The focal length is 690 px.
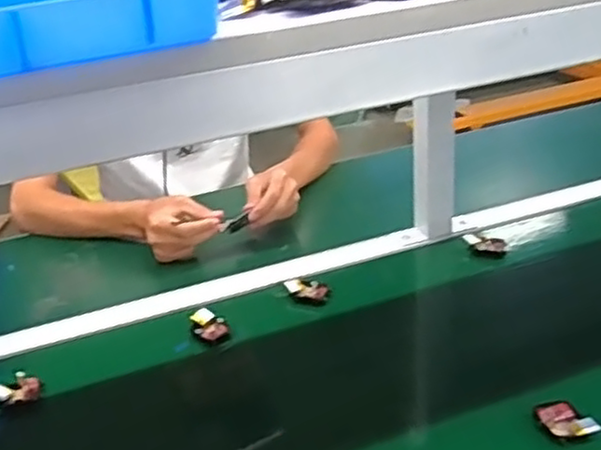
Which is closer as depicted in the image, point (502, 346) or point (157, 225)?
point (157, 225)

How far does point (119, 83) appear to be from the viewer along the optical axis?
33.9cm

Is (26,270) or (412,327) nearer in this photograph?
(26,270)

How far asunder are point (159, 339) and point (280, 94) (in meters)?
0.50

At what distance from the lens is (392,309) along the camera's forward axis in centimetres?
108.0

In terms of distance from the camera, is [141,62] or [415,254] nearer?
[141,62]

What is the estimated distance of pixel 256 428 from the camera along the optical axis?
1.22 metres

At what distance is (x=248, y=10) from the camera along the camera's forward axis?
393 millimetres

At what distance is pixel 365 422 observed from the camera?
1.17m

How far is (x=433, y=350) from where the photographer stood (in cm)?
107.0

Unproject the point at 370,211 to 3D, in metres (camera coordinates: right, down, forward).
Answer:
(0.115, -0.026, 1.179)

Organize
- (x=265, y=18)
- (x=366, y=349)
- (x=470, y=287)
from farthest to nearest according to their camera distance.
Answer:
1. (x=366, y=349)
2. (x=470, y=287)
3. (x=265, y=18)

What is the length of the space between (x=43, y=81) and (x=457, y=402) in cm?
89.4

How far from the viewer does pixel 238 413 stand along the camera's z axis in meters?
1.22

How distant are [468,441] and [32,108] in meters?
0.58

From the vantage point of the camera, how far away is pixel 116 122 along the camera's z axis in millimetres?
344

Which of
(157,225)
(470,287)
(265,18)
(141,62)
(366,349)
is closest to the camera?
(141,62)

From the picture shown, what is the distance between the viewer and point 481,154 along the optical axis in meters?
2.34

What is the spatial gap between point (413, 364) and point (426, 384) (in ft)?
0.11

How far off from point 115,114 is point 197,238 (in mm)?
594

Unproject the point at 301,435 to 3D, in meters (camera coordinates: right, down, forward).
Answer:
(-0.002, 0.360, 1.217)

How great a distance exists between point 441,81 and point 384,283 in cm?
58.5

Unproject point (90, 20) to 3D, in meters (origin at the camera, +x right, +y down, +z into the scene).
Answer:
(-0.099, -0.096, 0.312)
